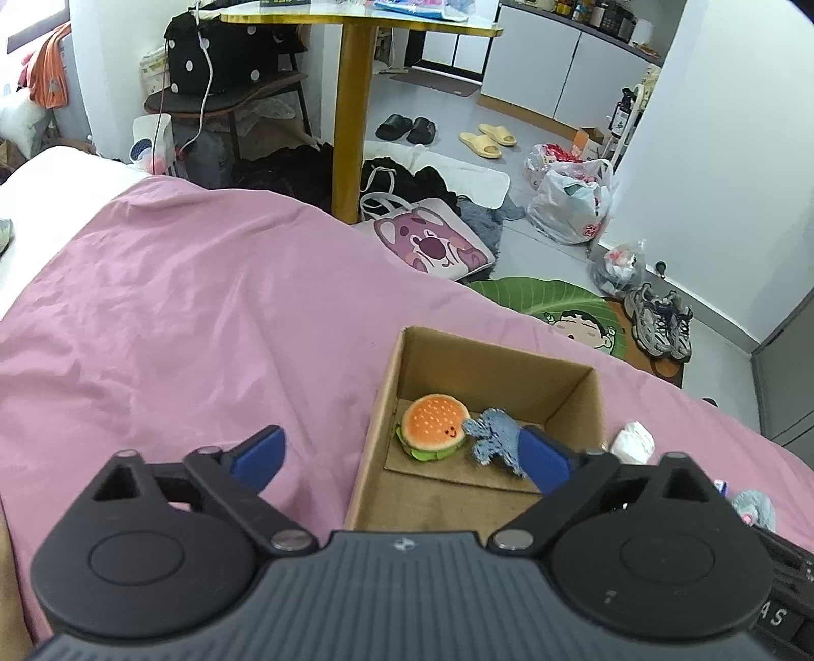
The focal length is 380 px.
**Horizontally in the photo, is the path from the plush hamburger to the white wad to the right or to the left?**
Right

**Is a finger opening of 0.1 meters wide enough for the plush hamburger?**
Yes

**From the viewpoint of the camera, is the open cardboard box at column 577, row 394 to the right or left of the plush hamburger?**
Right

